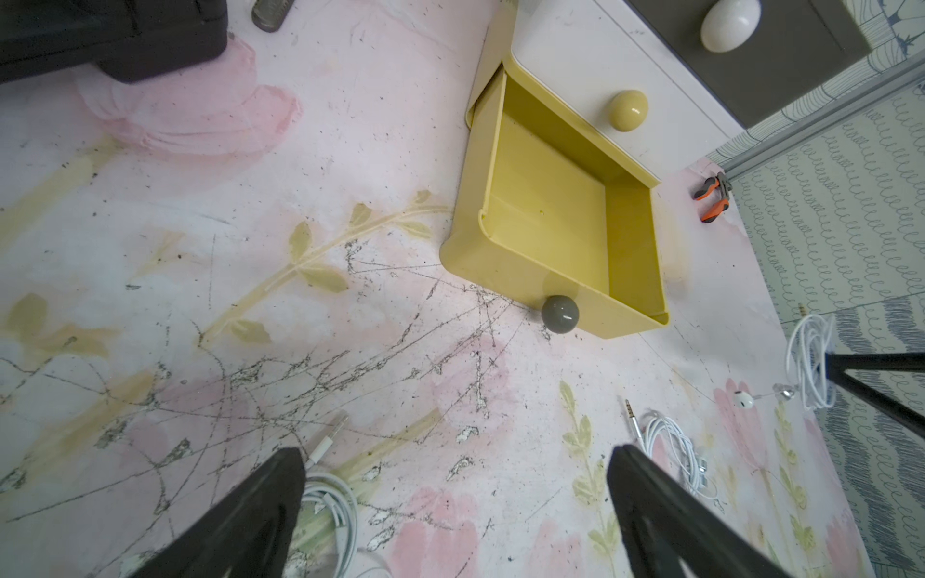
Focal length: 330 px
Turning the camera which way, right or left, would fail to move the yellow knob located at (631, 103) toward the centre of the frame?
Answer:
left
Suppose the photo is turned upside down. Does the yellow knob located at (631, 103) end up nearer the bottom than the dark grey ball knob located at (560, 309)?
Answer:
yes
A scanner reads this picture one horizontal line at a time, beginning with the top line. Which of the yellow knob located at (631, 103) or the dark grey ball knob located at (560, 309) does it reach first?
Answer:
the yellow knob
